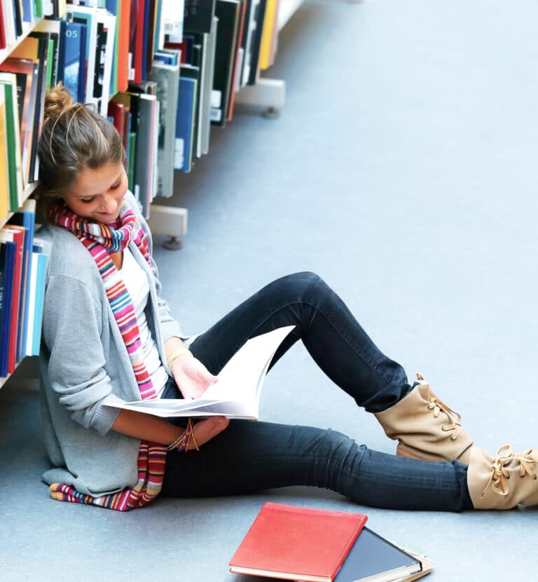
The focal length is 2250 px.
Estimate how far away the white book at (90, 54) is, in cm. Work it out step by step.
Edges: (82, 6), (95, 107)
Physical size ≈ 25.1 cm
Apparent size = √((95 − 82)² + (107 − 6)²) = 102 px
Distance = focal length × physical size ÷ apparent size = 2250 × 25.1 ÷ 102 = 553.7 cm
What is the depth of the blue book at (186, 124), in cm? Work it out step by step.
Edges: (188, 76), (182, 172)
Physical size ≈ 28.3 cm
Apparent size = √((188 − 182)² + (172 − 76)²) = 96 px
Distance = focal length × physical size ÷ apparent size = 2250 × 28.3 ÷ 96 = 663.3 cm
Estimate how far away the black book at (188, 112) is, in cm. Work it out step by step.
Edges: (190, 66), (183, 172)
Physical size ≈ 31.3 cm
Apparent size = √((190 − 183)² + (172 − 66)²) = 106 px
Distance = focal length × physical size ÷ apparent size = 2250 × 31.3 ÷ 106 = 664.4 cm
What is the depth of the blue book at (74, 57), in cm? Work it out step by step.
Edges: (76, 22), (74, 100)
Physical size ≈ 18.9 cm
Apparent size = √((76 − 74)² + (100 − 22)²) = 78 px
Distance = focal length × physical size ÷ apparent size = 2250 × 18.9 ÷ 78 = 545.2 cm
